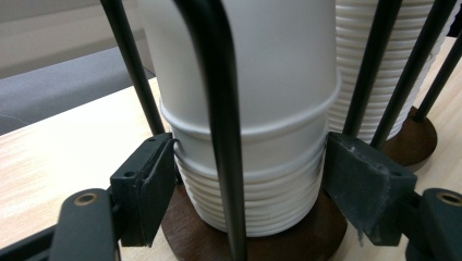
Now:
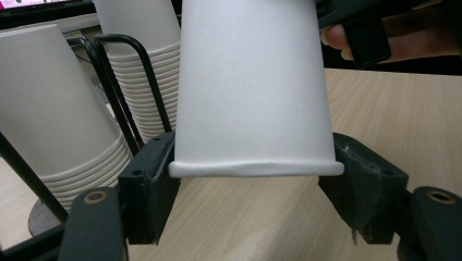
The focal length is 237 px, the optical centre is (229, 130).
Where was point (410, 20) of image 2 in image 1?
out of view
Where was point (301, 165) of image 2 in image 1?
moved
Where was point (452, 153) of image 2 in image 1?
out of view
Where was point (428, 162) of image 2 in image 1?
out of view
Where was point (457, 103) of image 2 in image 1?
out of view
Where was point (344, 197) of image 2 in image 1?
on the gripper
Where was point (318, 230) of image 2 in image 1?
out of view
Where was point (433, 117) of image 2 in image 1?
out of view
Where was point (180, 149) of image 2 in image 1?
moved
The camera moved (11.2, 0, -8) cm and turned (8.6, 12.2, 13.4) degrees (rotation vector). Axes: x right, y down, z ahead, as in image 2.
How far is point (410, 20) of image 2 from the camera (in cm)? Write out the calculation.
Same point in image 1: out of view, so can't triangulate
Depth by eye ≈ 15.3 cm
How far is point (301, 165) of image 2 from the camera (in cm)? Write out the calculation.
Same point in image 1: it moved, so can't triangulate
Depth by eye ≈ 6.7 cm
